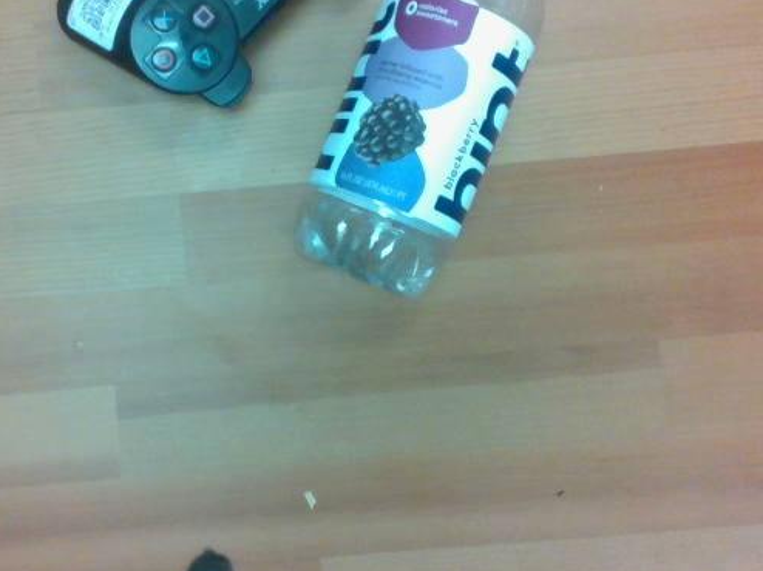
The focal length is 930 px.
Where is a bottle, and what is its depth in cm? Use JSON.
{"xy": [448, 48], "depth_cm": 36.2}
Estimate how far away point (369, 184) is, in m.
0.363
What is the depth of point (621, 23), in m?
0.421
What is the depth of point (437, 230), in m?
0.366
